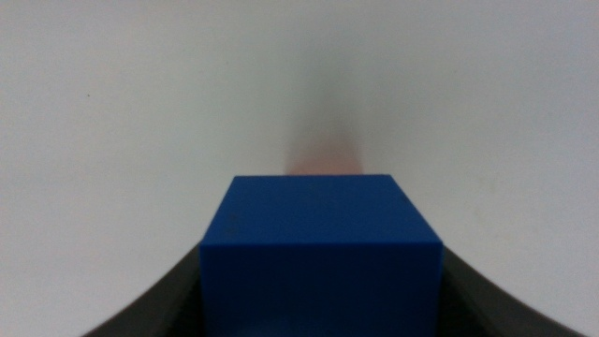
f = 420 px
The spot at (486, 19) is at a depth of 0.240m.
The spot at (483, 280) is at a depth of 0.089m.
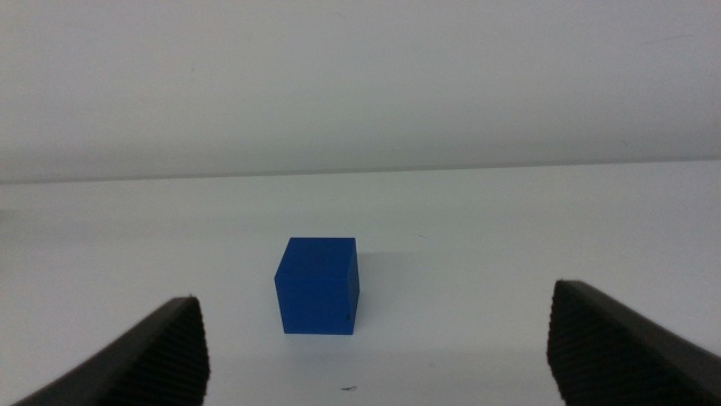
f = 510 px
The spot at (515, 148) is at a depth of 0.645m.
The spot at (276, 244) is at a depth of 0.465m.
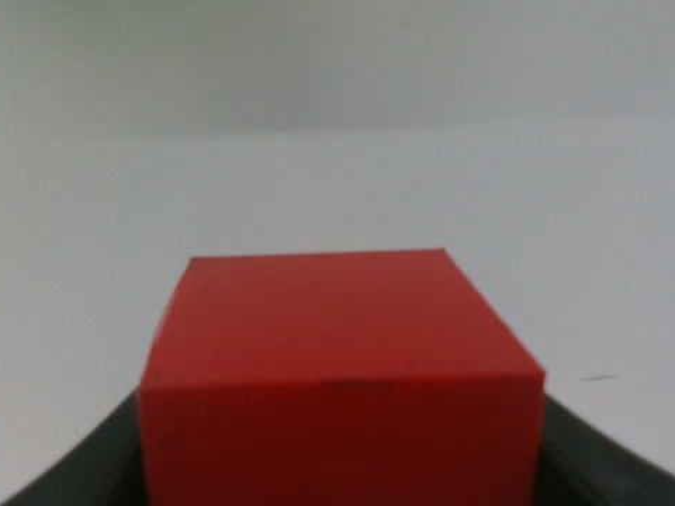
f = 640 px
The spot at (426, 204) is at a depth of 0.196m.
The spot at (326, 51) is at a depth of 0.183m.
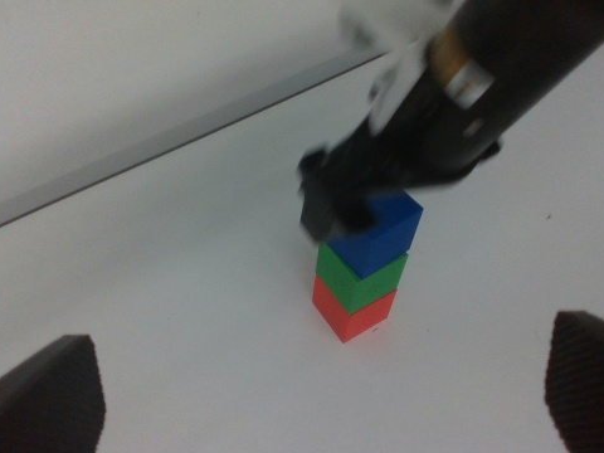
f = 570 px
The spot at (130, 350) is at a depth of 0.482m.
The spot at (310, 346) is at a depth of 0.497m.
